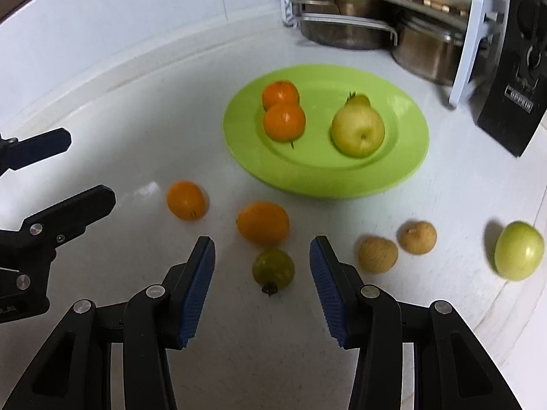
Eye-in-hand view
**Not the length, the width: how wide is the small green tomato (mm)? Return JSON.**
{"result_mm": 28}

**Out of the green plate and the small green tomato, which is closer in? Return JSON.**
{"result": "small green tomato"}

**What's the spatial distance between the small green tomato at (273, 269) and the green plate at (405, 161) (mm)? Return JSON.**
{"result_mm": 151}

